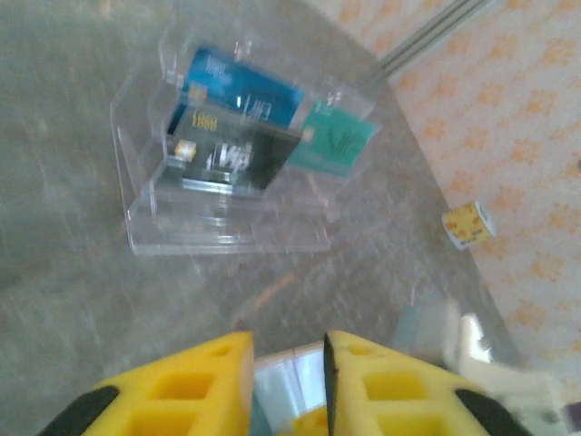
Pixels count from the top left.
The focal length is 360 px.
Please tell me the depth of the spot at [402, 264] as seen from the camera. Use centimetres. Round it.

Roughly 45 cm from the viewpoint.

How far away from the viewer does the spot at [48, 359] sit (centimetres)? Round it.

Approximately 16 cm.

What's the difference between how far the spot at [487, 282] is and how far the spot at [21, 167] is from the camera (centimetres)? Round it.

It's 52 cm farther away.

how far past the spot at [428, 367] is the spot at [225, 73], depth-wise
Use centimetres. Round it.

Estimated 13 cm.

Depth of the spot at [104, 237] from the viewer (centimetres)? Round it.

It's about 20 cm away.

